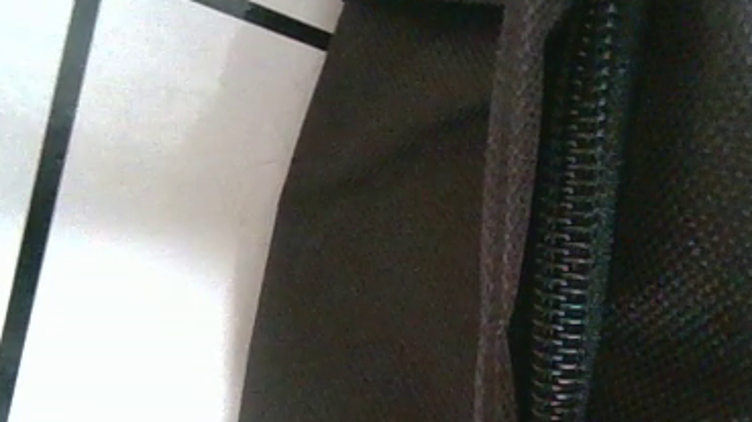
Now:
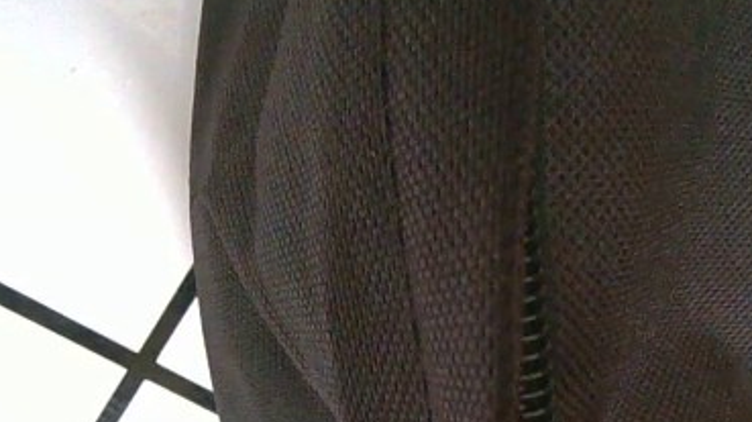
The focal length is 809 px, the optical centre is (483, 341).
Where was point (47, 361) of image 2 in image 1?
out of view
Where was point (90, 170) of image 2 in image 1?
out of view
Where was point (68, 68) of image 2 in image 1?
out of view
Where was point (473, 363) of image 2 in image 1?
moved
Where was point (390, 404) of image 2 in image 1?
moved
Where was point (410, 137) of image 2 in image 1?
moved
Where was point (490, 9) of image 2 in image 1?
moved
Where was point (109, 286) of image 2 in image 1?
out of view
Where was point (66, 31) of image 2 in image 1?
out of view
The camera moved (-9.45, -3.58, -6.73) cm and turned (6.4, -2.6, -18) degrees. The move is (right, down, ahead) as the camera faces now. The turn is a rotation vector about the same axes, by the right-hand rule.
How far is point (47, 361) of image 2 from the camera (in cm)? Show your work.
Match in image 1: out of view, so can't triangulate
Depth by eye ≈ 15.8 cm
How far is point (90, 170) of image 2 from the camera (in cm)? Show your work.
Match in image 1: out of view, so can't triangulate
Depth by eye ≈ 15.6 cm
